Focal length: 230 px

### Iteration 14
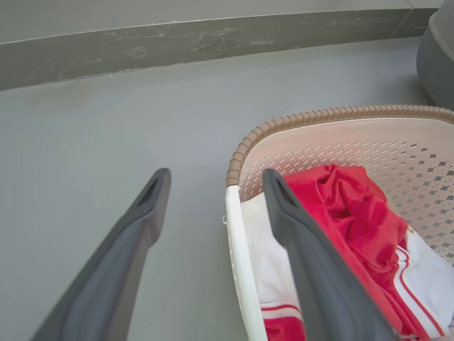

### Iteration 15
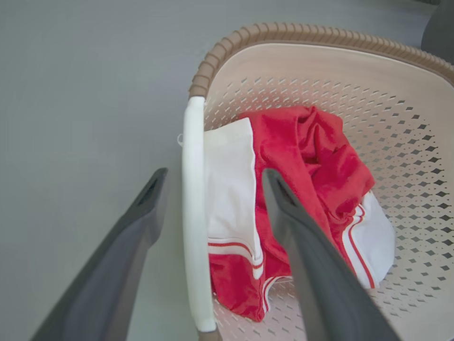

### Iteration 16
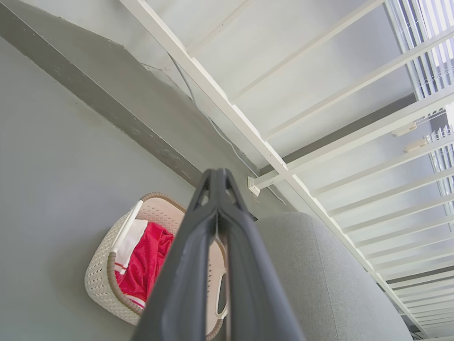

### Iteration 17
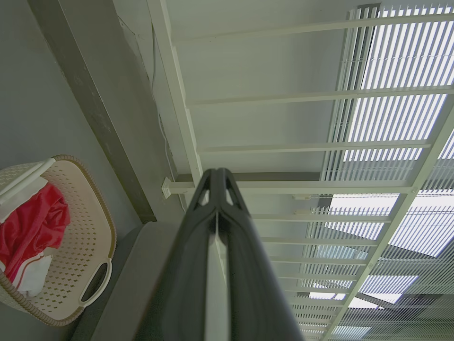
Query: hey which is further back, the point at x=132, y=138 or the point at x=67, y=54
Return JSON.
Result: {"value": "point at x=132, y=138"}
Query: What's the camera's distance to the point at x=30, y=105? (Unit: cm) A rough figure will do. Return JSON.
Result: {"value_cm": 46}
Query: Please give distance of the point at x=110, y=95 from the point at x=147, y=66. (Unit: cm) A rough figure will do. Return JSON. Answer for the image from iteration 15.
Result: {"value_cm": 5}
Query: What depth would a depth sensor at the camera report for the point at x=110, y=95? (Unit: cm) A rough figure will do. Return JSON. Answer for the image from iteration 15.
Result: {"value_cm": 25}
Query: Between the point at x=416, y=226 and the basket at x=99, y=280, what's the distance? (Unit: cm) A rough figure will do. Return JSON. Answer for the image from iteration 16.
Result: {"value_cm": 145}
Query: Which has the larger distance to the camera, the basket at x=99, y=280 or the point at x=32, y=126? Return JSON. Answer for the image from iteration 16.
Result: {"value": "point at x=32, y=126"}
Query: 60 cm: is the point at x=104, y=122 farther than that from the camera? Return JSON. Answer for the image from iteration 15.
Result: {"value": false}
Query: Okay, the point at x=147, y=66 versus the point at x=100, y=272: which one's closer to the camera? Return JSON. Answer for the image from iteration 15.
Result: {"value": "point at x=100, y=272"}
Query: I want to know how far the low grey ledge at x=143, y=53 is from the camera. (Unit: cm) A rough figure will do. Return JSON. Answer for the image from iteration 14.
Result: {"value_cm": 35}
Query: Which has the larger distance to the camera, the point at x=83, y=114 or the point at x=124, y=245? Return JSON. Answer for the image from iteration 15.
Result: {"value": "point at x=83, y=114"}
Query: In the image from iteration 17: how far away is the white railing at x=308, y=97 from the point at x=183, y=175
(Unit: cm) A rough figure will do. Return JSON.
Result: {"value_cm": 72}
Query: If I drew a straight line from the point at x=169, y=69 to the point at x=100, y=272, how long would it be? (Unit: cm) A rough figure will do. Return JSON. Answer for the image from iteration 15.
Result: {"value_cm": 25}
